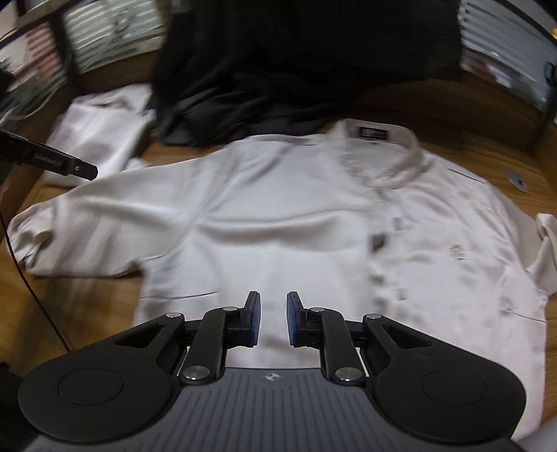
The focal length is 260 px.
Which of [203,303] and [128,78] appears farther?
[128,78]

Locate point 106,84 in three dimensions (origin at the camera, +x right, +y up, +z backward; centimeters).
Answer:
(-39.4, 35.9, -44.8)

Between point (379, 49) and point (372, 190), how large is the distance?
0.224 metres

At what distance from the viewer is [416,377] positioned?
0.048 metres

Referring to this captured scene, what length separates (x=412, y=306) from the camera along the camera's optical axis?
8.37 inches

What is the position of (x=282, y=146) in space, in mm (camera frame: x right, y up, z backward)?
(14, 121, -344)

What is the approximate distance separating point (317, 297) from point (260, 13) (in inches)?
15.33

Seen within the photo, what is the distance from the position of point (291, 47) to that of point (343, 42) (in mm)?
80

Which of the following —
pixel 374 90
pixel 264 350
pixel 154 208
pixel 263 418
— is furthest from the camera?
pixel 374 90

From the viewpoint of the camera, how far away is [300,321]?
3.67 inches

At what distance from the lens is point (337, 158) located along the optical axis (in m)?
0.325

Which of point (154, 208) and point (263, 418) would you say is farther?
point (154, 208)

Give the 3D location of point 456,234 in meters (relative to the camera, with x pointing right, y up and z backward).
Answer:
(0.217, 0.001, -0.249)

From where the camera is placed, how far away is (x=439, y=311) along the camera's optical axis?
0.206 m

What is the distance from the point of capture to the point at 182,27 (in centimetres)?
31.0

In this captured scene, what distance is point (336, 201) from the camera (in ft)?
0.934

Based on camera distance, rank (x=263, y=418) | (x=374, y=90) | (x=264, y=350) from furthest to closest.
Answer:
(x=374, y=90) > (x=264, y=350) > (x=263, y=418)

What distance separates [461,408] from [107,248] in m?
0.342

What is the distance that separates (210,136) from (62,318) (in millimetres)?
335

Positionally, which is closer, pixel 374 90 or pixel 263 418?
pixel 263 418

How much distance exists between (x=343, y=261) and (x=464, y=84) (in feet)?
1.473

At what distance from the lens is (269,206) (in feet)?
0.945

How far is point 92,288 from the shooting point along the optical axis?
248mm
